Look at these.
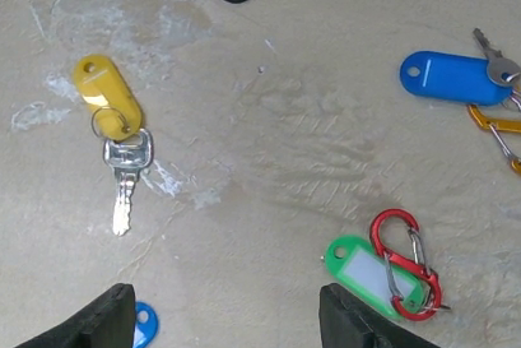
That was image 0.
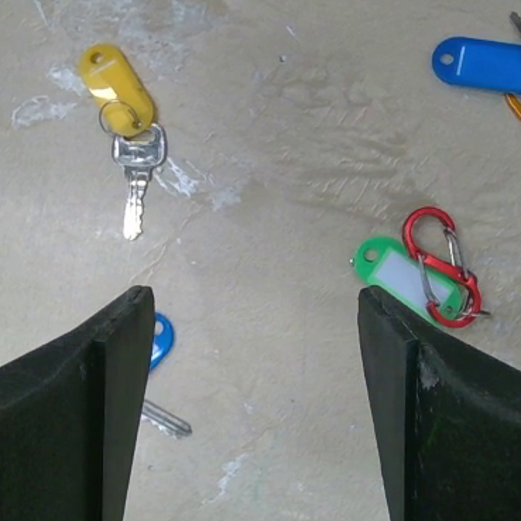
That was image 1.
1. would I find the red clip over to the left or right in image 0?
right
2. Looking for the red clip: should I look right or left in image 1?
right
